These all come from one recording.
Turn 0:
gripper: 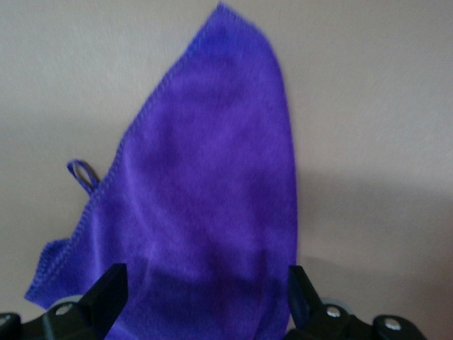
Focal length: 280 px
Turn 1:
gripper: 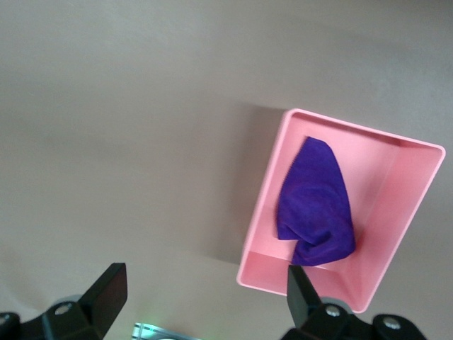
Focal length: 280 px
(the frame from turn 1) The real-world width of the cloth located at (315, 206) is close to 13 centimeters.
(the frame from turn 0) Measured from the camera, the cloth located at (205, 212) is 16 centimeters away.
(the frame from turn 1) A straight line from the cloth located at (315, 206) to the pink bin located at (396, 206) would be 14 centimeters long.
